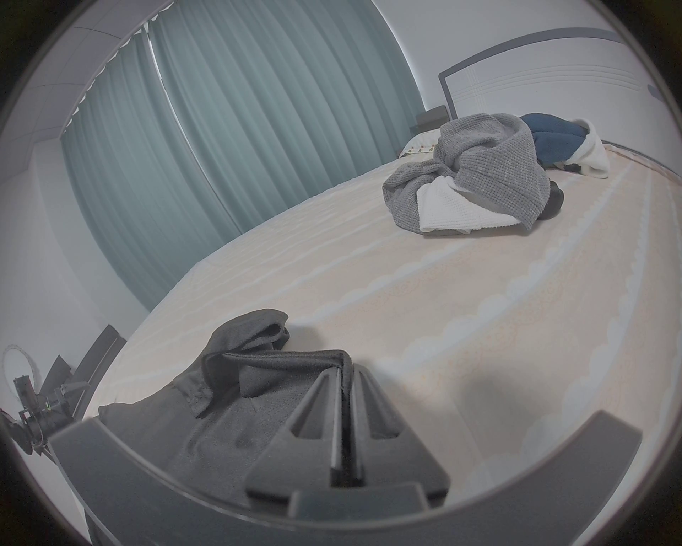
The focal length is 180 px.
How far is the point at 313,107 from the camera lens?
0.963 meters

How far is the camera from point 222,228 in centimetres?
126.8

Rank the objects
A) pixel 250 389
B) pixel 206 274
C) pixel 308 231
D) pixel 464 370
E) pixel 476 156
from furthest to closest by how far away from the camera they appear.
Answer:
pixel 206 274, pixel 308 231, pixel 476 156, pixel 250 389, pixel 464 370

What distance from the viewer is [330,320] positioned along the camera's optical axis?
0.156 meters

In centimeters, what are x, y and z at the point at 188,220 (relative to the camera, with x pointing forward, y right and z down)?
(119.1, -122.1, -42.3)

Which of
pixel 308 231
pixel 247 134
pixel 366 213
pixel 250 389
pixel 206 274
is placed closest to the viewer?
pixel 250 389

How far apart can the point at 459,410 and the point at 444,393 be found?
0.038ft

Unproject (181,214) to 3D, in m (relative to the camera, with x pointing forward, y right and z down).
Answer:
(1.156, -1.277, -0.468)

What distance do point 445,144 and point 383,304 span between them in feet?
0.726

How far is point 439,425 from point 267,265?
0.350 m

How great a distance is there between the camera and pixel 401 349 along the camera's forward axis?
0.109 m

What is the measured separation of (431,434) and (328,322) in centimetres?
11.1

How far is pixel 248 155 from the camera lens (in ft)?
3.437

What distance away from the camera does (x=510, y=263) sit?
0.385 feet

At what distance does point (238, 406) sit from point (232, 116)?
5.032 feet

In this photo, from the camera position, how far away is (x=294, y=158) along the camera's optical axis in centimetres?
111.3

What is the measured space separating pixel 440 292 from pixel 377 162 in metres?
1.384

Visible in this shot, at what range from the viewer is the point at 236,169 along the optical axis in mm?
1077

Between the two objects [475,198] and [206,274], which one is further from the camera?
[206,274]

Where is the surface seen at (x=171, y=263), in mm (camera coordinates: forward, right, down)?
(1342, -1580, -93)

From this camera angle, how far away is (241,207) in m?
1.215

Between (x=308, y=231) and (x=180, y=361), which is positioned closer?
(x=180, y=361)

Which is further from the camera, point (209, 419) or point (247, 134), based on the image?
point (247, 134)
